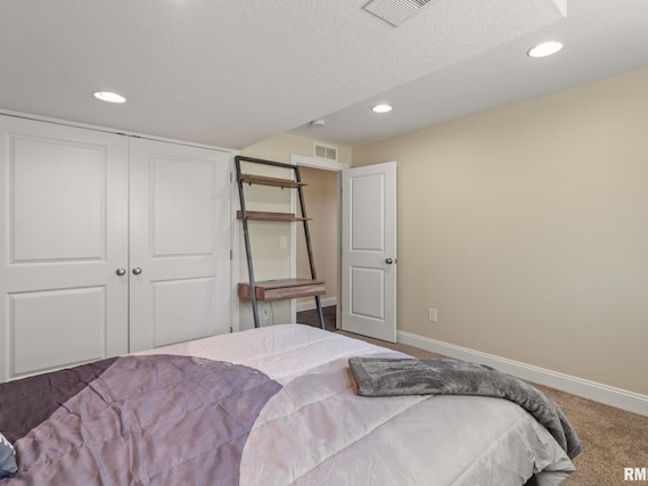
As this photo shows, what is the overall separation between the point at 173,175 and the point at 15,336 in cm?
158

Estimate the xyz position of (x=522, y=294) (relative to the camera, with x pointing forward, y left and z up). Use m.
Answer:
(2.86, -1.63, -0.42)

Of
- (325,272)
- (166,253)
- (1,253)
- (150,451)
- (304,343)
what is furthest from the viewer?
(325,272)

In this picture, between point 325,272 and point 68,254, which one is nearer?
point 68,254

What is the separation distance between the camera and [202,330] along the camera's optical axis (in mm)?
3071

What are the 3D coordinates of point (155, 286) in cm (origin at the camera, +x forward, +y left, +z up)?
(281, 141, -36)

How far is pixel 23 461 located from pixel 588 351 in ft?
10.4

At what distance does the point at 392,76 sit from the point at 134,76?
1.35 m

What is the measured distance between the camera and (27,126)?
226 cm

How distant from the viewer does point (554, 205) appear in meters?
2.67

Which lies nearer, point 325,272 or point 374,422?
point 374,422

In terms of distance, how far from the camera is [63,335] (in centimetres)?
240

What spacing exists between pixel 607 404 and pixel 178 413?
284 cm

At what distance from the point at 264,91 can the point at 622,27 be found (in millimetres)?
1935

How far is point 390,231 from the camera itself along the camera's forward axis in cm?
370

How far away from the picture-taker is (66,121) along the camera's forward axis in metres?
2.40

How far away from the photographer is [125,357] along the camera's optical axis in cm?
153

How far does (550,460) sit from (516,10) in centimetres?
161

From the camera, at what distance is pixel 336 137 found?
3781 millimetres

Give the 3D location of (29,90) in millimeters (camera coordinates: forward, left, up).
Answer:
(1912, 1690, 874)

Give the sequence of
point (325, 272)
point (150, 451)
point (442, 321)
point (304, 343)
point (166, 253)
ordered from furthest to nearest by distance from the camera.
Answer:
point (325, 272) > point (442, 321) > point (166, 253) > point (304, 343) > point (150, 451)

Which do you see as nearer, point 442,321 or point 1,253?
point 1,253

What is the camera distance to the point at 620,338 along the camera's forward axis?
2400mm
